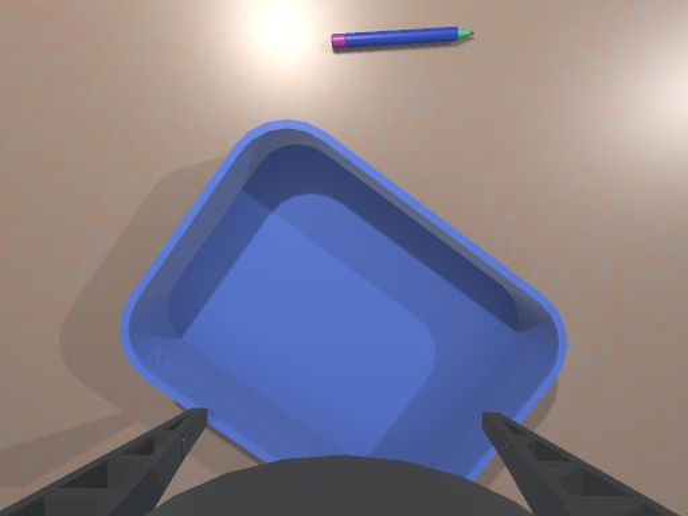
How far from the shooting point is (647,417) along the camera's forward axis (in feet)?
1.148

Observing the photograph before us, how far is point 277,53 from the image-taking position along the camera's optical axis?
31.9 cm

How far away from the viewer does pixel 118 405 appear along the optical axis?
34.5 centimetres

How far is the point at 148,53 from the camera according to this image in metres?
0.318

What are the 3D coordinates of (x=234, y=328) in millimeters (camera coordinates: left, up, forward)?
(82, -53, 336)

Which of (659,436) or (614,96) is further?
(659,436)

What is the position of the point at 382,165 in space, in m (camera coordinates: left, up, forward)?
(-0.028, 0.067, 0.328)

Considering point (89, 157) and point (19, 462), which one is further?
point (19, 462)

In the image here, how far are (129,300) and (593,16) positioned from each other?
0.364 meters

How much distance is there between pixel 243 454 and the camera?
35.0 cm

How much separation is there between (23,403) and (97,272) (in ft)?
0.390

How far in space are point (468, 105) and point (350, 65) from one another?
0.293 feet

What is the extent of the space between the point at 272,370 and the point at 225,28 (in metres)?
0.248

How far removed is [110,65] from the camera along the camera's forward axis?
0.319 metres

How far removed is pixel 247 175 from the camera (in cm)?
31.5

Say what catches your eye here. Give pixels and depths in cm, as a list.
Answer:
- pen (398,36): 30.9 cm
- bin (336,313): 33.6 cm

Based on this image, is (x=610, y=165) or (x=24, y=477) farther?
(x=24, y=477)

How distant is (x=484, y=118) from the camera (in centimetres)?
32.5
